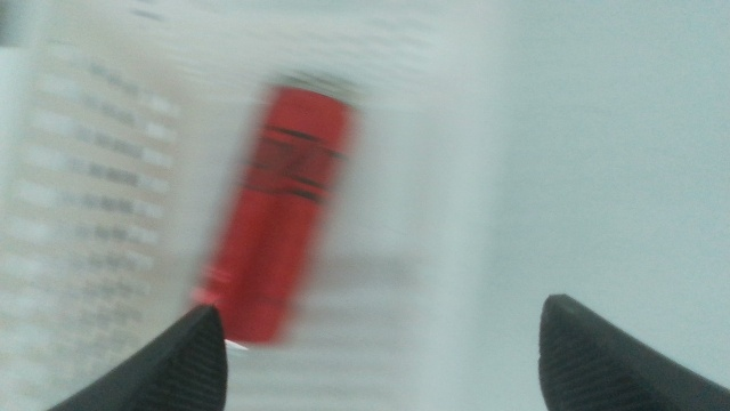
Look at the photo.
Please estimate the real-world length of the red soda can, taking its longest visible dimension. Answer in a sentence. Measured along its longest side, the red soda can is about 13.7 cm.
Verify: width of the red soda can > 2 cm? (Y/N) Y
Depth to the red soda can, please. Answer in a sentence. In camera coordinates, the red soda can has a depth of 27.0 cm.
